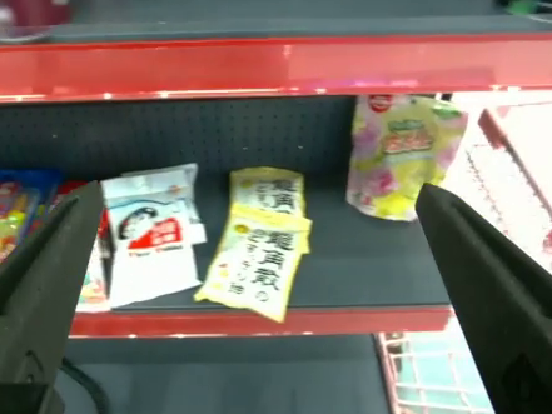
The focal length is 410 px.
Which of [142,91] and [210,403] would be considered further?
[210,403]

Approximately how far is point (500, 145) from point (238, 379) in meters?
0.686

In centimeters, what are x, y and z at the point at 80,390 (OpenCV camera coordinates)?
(-43.2, 40.8, 86.3)

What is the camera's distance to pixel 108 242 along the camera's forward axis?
631 millimetres

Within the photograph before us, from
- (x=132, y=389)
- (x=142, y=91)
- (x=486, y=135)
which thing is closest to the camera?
(x=142, y=91)

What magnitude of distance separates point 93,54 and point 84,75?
0.017 metres

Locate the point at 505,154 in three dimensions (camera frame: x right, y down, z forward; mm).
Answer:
(294, -68, 576)

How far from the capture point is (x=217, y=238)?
67.9cm

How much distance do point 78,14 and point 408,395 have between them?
101.5 centimetres

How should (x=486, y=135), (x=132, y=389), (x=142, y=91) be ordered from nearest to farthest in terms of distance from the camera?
(x=142, y=91) < (x=486, y=135) < (x=132, y=389)

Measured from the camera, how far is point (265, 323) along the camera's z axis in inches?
23.85

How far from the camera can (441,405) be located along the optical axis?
986mm

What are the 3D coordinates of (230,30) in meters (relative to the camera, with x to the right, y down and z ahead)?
(-0.033, -0.126, 0.295)

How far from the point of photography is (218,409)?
870 mm

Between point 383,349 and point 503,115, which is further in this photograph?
point 383,349

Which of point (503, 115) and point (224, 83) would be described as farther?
point (503, 115)

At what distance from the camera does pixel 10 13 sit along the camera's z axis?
261mm

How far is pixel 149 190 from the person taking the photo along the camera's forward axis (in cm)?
67.4

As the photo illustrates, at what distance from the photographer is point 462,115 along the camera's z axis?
2.170ft

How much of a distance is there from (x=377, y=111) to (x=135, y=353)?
2.412 feet

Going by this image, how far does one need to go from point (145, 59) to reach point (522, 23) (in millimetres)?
268

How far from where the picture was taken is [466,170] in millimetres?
703

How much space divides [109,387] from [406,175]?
75.3 centimetres
